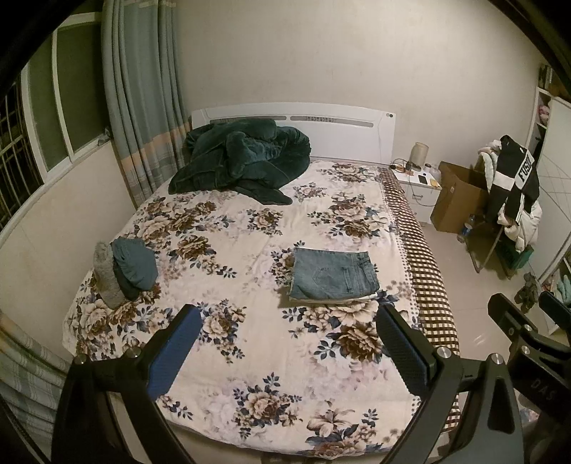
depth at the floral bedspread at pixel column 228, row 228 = 1.12 meters
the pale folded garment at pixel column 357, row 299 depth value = 0.75 meters
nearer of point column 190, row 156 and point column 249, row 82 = point column 249, row 82
